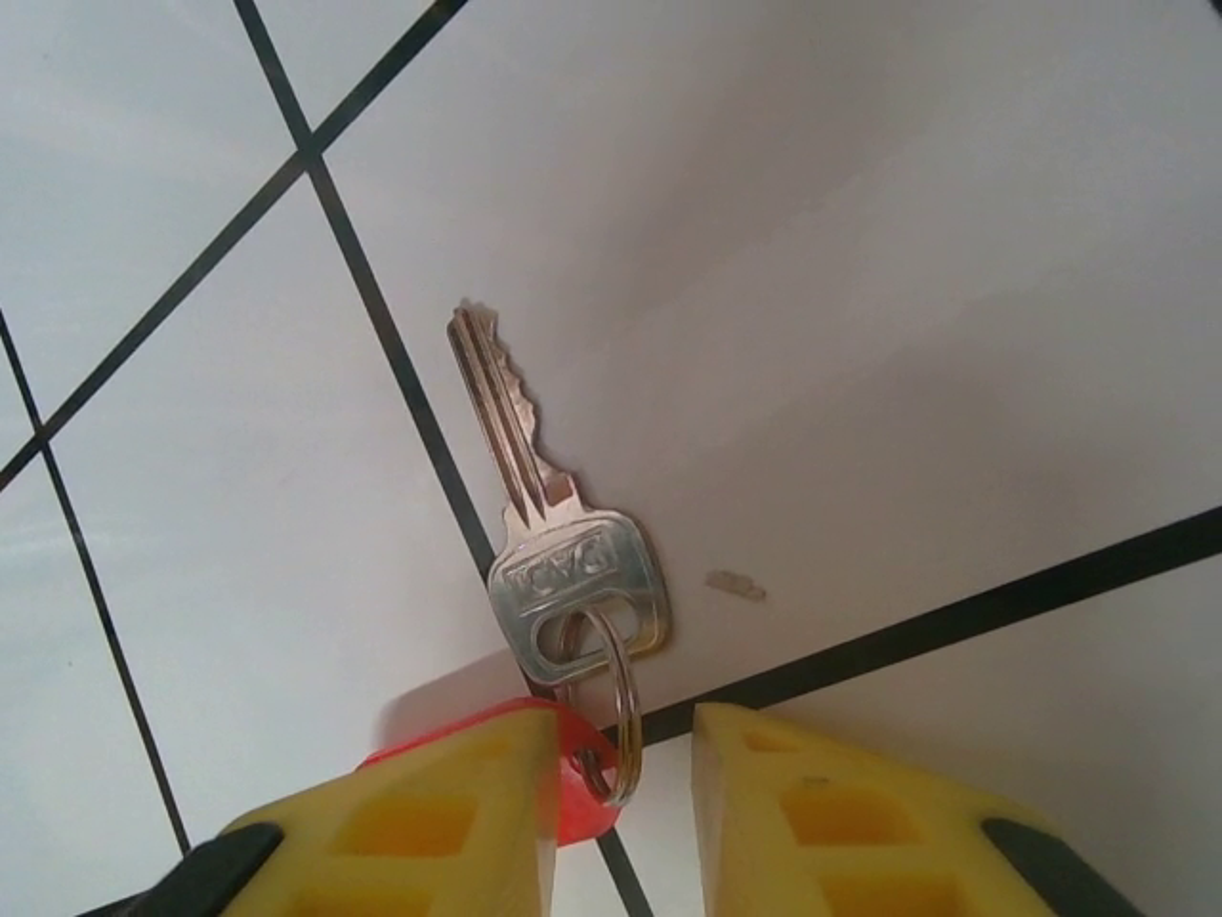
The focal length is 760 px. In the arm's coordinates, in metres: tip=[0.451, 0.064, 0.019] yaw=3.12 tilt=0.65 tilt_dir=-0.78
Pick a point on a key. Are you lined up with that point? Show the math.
Key: pixel (554, 554)
Spot straight below the gripper: (642, 733)
Error right in the picture ≈ -0.012 m
Error up in the picture ≈ 0.022 m
Picture right, in the arm's axes = (cos(yaw), sin(yaw)) = (cos(3.12), sin(3.12)) = (-1.000, 0.022)
Picture up, in the arm's axes = (-sin(yaw), cos(yaw)) = (-0.022, -1.000)
Move = error right × picture right + error up × picture up = -0.012 × (-1.000, 0.022) + 0.022 × (-0.022, -1.000) = (0.012, -0.022) m
New position = tip + move = (0.451, 0.064) + (0.012, -0.022) = (0.463, 0.042) m
Length of the move = √(0.012² + (-0.022)²) = 0.025 m
Lined up (within 0.02 m)? 0.025 ≥ 0.02, so no
